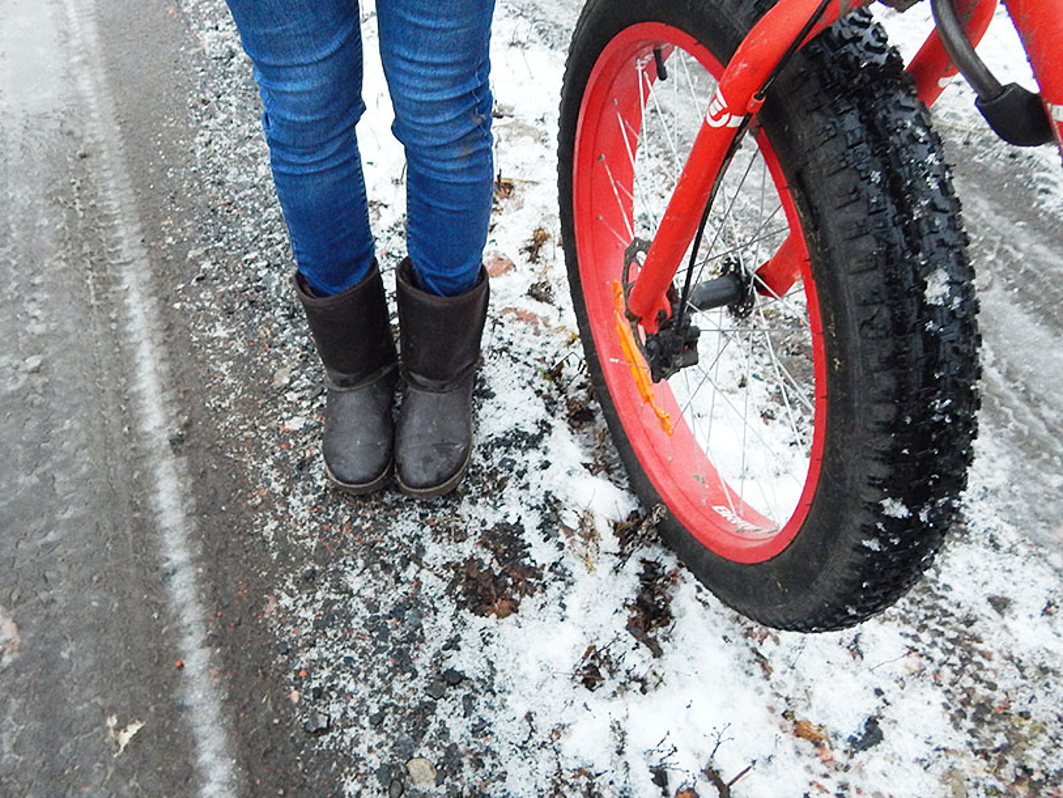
> Determine the length of the grey suede boot at (437,382).
a: 7.4 centimetres
b: 29.0 centimetres
c: 14.6 centimetres
b: 29.0 centimetres
> At what distance from the camera does the grey suede boot at (437,382) appear?
a: 239.2 centimetres
b: 116.3 centimetres
b: 116.3 centimetres
